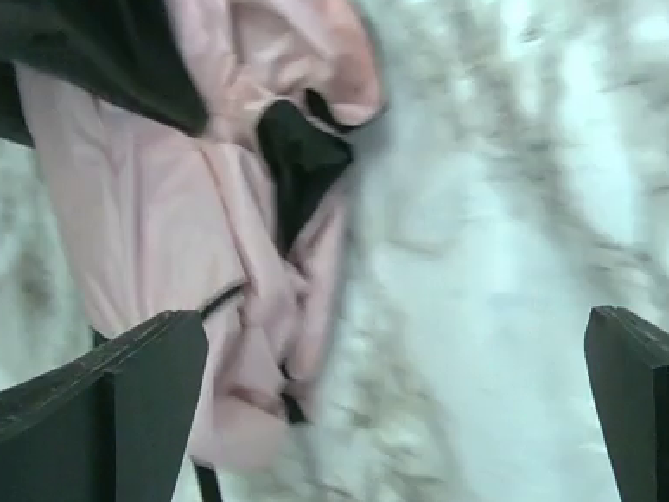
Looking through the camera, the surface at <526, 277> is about 0.247 m away.
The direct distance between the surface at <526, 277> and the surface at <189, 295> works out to 0.119 m.
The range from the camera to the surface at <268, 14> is 0.239 m.
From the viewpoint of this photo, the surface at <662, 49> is 0.231 m away.
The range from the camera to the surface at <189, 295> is 0.220 m.
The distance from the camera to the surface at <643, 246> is 0.237 m.
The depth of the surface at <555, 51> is 0.240 m.
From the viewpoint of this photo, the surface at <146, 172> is 0.224 m away.
